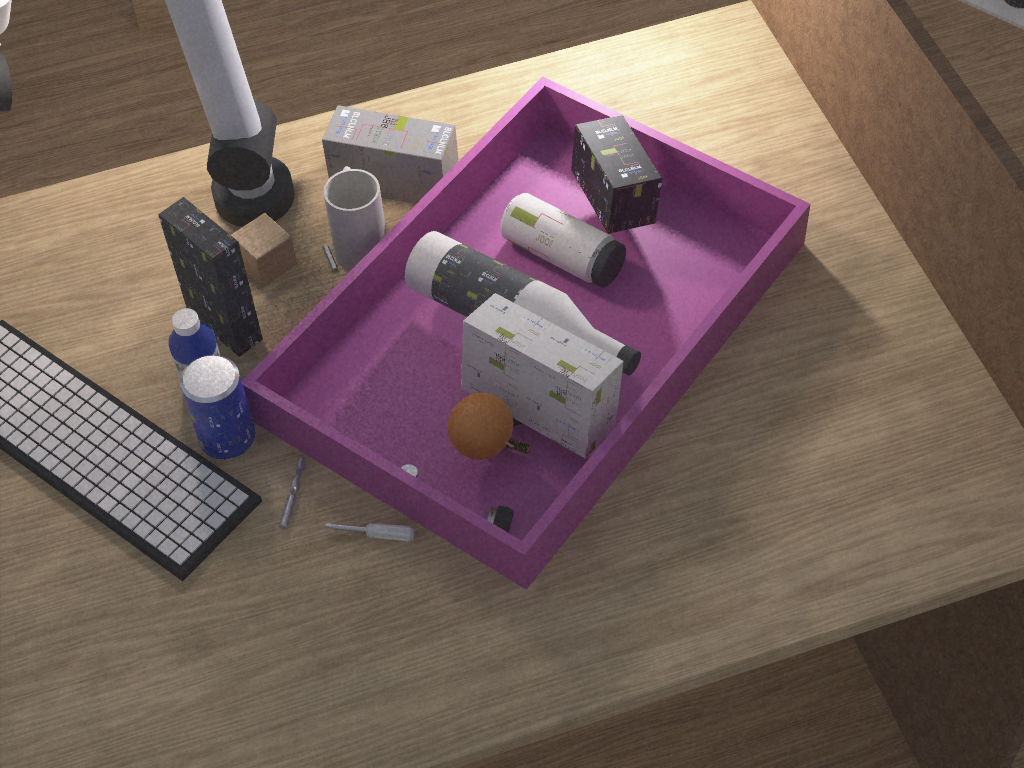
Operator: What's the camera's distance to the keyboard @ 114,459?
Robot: 1.98 meters.
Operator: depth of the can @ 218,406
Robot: 1.90 meters.
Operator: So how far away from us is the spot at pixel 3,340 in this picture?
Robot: 2.08 meters.
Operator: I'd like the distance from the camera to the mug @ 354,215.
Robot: 2.06 meters.
